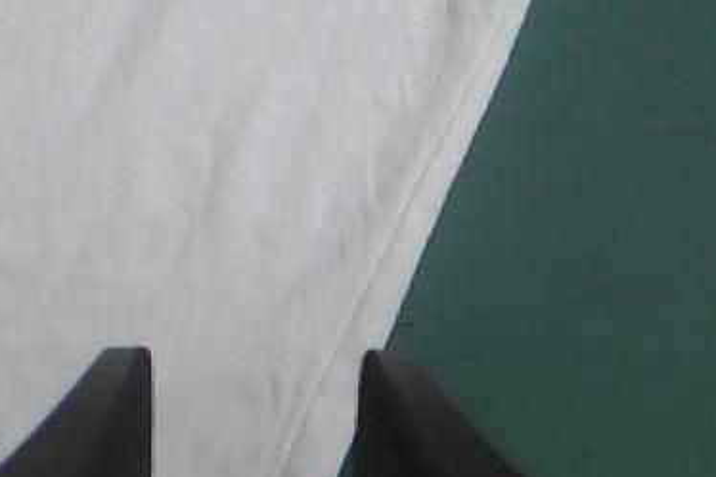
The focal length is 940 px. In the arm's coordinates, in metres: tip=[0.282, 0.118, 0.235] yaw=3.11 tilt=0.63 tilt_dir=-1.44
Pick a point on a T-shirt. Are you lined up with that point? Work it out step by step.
T-shirt: at (43, 60)
Where the gripper would land if lowered straight down: (300, 418)
Error right in the picture ≈ -0.085 m
Error up in the picture ≈ 0.110 m
Picture right, in the arm's axes = (cos(yaw), sin(yaw)) = (cos(3.11), sin(3.11)) = (-1.000, 0.032)
Picture up, in the arm's axes = (-sin(yaw), cos(yaw)) = (-0.032, -1.000)
Move = error right * picture right + error up * picture up = -0.085 * (-1.000, 0.032) + 0.110 * (-0.032, -1.000) = (0.081, -0.113) m
New position = tip + move = (0.282, 0.118) + (0.081, -0.113) = (0.363, 0.005) m
Length of the move = sqrt(0.081^2 + (-0.113)^2) = 0.139 m
Lined up (within 0.02 m)? 0.139 >= 0.02, so no
